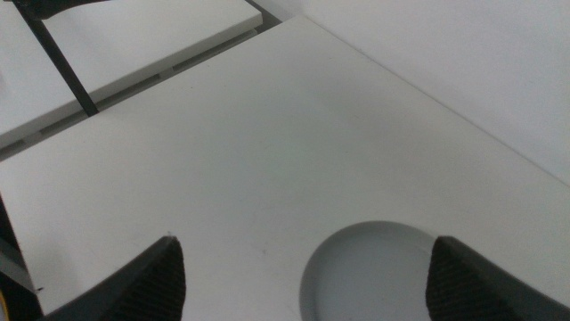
Quick one: gripper-relative move to the grey bowl near <374, 272>, all three components?
[A] right: 9.7 cm; up: 20.6 cm; forward: 29.2 cm
[B] left: 9.7 cm; up: 20.6 cm; forward: 29.2 cm
[C] right: 9.7 cm; down: 20.6 cm; forward: 29.2 cm
[D] left: 9.7 cm; down: 20.6 cm; forward: 29.2 cm
[C]
